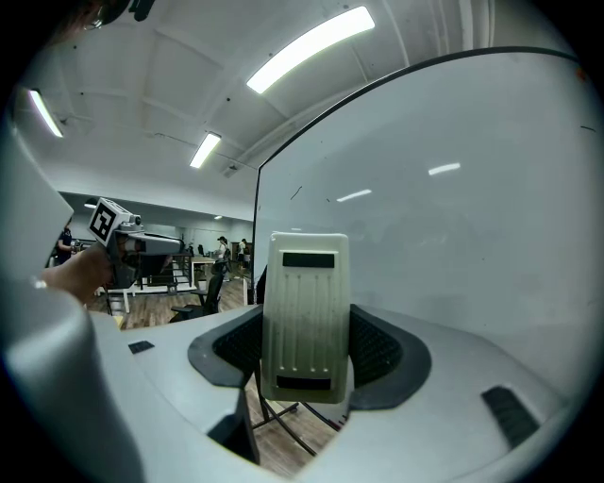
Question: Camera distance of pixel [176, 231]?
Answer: About 4.37 meters.

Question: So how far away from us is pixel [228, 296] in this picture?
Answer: About 3.32 meters.

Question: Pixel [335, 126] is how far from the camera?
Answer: About 0.30 meters.

